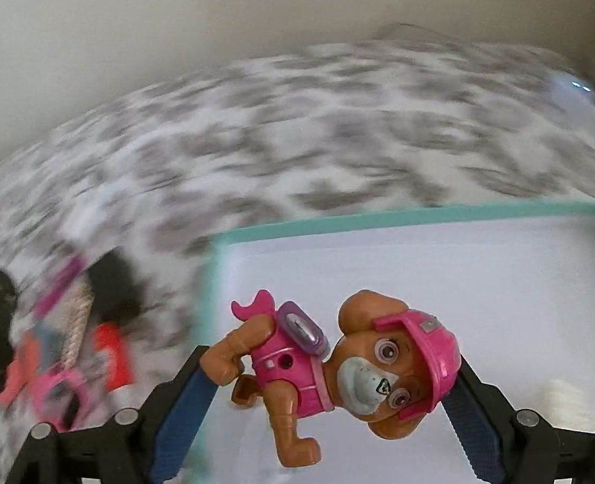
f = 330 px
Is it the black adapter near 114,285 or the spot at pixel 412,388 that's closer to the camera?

the spot at pixel 412,388

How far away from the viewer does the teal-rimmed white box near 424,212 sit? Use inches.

7.8 in

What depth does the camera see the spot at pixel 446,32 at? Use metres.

0.379 m

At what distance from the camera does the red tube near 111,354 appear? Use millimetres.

203 mm

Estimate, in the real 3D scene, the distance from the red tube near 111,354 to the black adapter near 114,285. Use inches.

2.1 in

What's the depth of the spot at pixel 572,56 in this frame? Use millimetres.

341 mm

